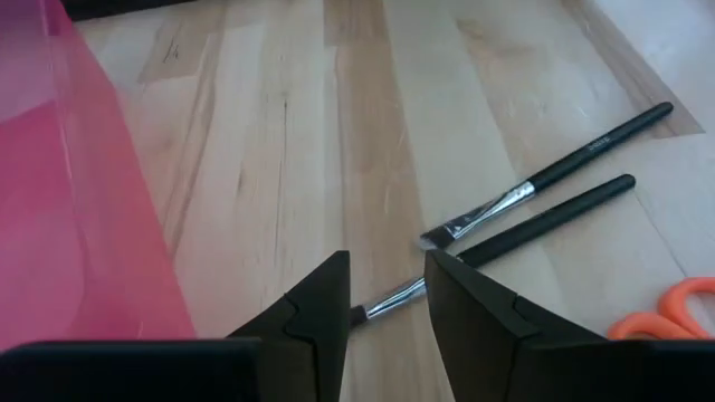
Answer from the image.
For the arm to point straight at the orange-handled scissors near x=668, y=324, its up/down shift in the gripper's own frame is 2 centimeters down.
The gap between the jaw tips and the dark-handled brush near x=450, y=230 is about 5 centimeters.
The side-to-side move that centers the gripper on the orange-handled scissors near x=668, y=324 is 9 centimeters to the right.
